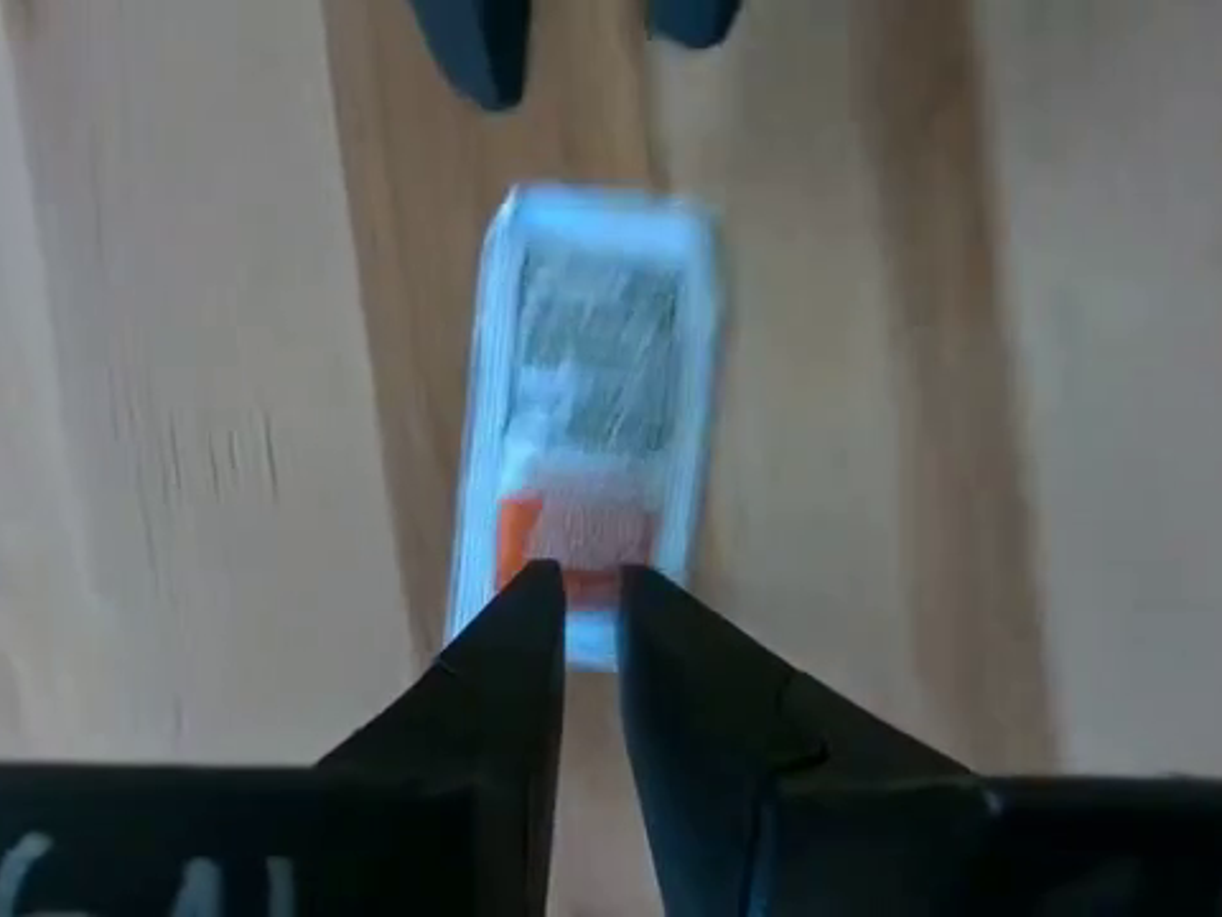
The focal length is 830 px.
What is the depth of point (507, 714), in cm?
6.6
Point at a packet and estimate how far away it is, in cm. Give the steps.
Position in the image: (599, 301)
Edges: (468, 416), (703, 438)
Apparent span = sqrt((703 - 468)**2 + (438 - 416)**2) = 236 px
True span ~ 2.8 cm
Distance from the camera = focal length * true span / apparent span = 830 * 2.8 / 236 = 9.8 cm
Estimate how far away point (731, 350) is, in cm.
10.2
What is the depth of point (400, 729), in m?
0.063
